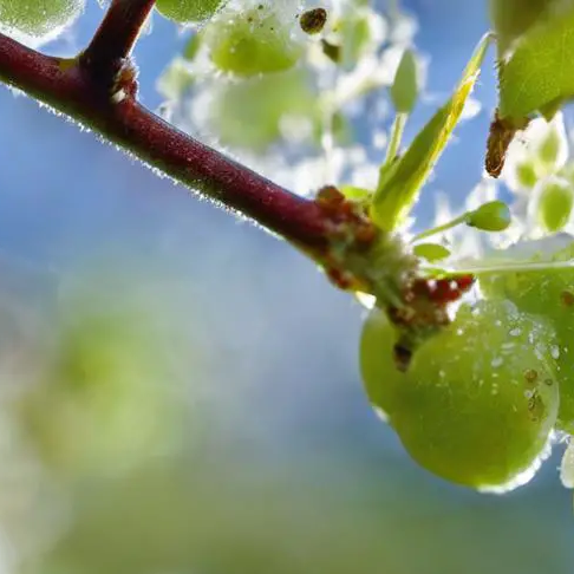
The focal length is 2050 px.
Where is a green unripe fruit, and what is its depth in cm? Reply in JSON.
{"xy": [480, 398], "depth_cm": 10.9}
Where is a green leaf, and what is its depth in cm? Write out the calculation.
Position in the image: (423, 150)
Edges: (377, 224), (489, 37)
Apparent size = sqrt((489 - 377)^2 + (224 - 37)^2) = 218 px
Physical size ≈ 1.2 cm
Distance from the camera = focal length * physical size / apparent size = 2050 * 1.2 / 218 = 11.3 cm
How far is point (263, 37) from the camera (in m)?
0.12
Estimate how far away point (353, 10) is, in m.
0.12
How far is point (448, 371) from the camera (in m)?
0.11
